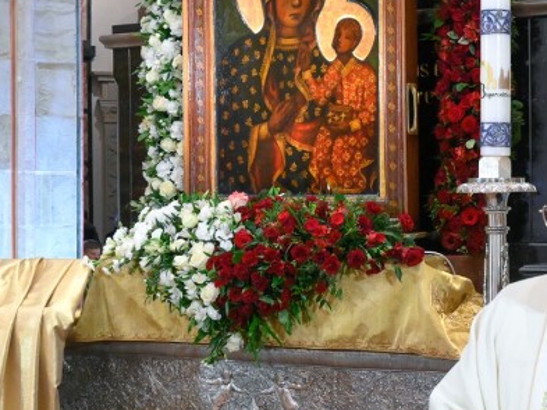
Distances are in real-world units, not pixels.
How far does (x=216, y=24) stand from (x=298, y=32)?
1.48 ft

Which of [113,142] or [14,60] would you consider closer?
[14,60]

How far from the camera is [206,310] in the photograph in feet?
14.6

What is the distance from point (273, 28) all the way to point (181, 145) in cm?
75

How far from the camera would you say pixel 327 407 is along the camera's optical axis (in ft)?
14.5

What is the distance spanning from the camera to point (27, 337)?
462 centimetres

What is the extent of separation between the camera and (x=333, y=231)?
437 cm

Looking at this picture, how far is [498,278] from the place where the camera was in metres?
3.59

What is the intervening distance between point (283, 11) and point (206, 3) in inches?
16.4

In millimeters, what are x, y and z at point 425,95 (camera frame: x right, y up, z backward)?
(663, 481, -5514)

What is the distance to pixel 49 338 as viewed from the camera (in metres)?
4.61

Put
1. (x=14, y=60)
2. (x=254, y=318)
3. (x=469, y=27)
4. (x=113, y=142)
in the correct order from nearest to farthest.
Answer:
(x=254, y=318) < (x=469, y=27) < (x=14, y=60) < (x=113, y=142)

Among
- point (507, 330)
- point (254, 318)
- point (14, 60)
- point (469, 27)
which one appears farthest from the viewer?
point (14, 60)

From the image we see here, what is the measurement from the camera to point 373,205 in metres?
4.53

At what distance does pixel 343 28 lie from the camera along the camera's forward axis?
5.58m

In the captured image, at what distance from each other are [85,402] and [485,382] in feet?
9.00

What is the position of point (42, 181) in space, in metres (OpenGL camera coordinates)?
(-1.66, 0.17, -9.28)

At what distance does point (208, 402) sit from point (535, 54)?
1936mm

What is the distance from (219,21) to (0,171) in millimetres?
3561

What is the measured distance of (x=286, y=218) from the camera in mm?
4525

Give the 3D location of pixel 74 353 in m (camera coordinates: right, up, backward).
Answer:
(-0.76, -0.57, -4.93)

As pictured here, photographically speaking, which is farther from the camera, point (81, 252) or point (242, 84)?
point (81, 252)
